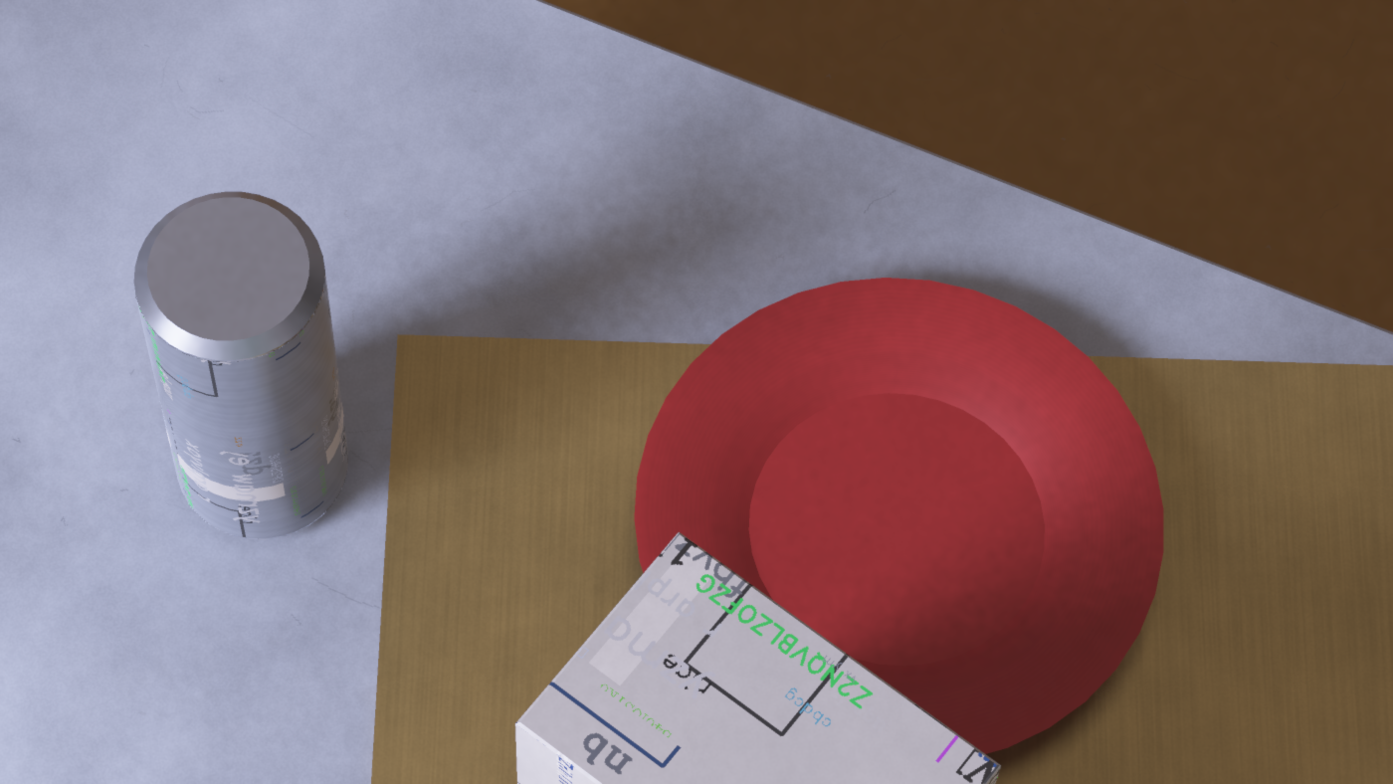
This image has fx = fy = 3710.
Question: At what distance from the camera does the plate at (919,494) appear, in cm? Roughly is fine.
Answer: 115cm.

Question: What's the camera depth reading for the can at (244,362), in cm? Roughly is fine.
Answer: 103cm.

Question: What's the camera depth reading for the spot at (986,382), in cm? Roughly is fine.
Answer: 116cm.

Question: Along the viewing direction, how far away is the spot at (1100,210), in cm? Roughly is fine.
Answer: 201cm.

